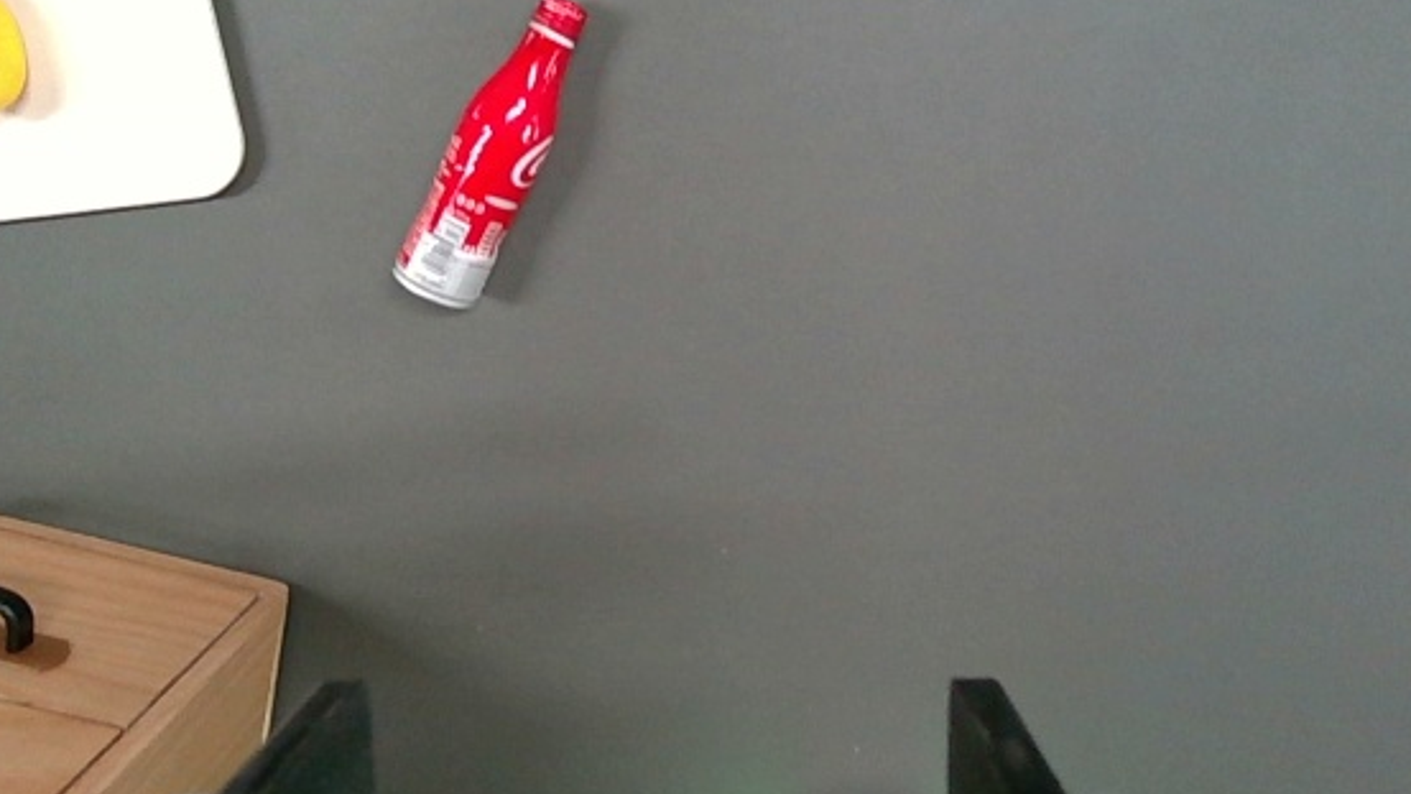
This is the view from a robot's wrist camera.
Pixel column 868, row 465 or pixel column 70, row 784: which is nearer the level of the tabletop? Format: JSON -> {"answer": "pixel column 868, row 465"}
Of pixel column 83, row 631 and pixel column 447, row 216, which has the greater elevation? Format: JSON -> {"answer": "pixel column 83, row 631"}
